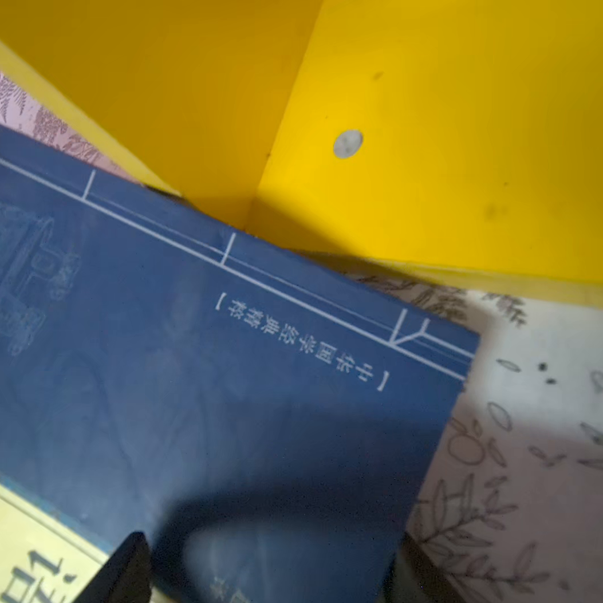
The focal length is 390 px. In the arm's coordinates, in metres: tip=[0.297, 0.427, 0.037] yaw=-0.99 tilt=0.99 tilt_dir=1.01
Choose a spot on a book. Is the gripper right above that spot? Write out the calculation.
Book: at (38, 366)
Where the gripper would land: (262, 555)
Gap right in the image ≈ -0.050 m
Gap up in the image ≈ 0.045 m
Image right, in the arm's axes = (cos(yaw), sin(yaw)) = (cos(-0.99), sin(-0.99)) = (0.549, -0.836)
Image up, in the arm's axes = (-sin(yaw), cos(yaw)) = (0.836, 0.549)
Move = gap right * image right + gap up * image up = -0.050 * (0.549, -0.836) + 0.045 * (0.836, 0.549) = (0.010, 0.067) m
Goal = tip + move = (0.297, 0.427) + (0.010, 0.067) = (0.307, 0.494) m
Length of the move = sqrt(0.010^2 + 0.067^2) = 0.068 m
Lined up (within 0.02 m)? 0.068 >= 0.02, so no
